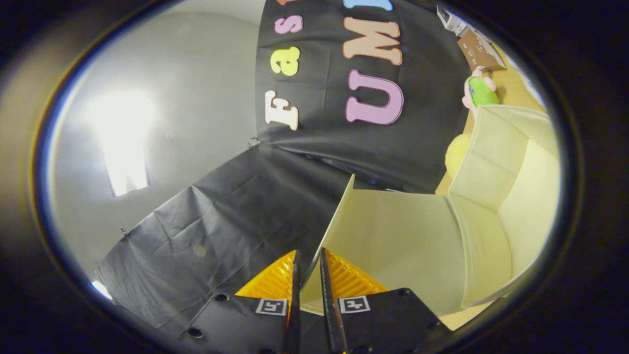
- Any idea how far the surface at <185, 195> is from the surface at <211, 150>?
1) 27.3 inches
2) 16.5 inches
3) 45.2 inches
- 1) 27.3 inches
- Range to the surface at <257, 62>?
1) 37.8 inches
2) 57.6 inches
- 1) 37.8 inches
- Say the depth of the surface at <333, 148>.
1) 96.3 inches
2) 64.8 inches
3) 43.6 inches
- 3) 43.6 inches
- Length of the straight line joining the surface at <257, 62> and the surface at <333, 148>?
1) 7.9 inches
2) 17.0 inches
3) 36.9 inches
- 3) 36.9 inches
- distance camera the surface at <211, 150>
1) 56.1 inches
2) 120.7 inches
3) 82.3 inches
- 1) 56.1 inches
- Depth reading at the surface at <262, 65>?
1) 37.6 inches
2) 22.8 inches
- 1) 37.6 inches
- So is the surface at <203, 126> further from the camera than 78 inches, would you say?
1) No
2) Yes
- 1) No
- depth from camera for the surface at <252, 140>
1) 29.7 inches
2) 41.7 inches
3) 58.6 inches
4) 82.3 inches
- 3) 58.6 inches
